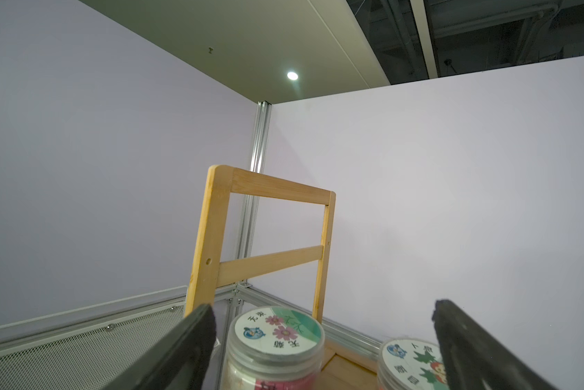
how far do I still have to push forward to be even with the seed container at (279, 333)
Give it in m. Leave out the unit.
0.061
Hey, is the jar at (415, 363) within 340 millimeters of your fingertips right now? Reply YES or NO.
YES.
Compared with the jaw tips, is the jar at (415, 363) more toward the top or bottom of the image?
Bottom.
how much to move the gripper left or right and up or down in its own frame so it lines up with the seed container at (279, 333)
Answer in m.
left 0.038, down 0.108
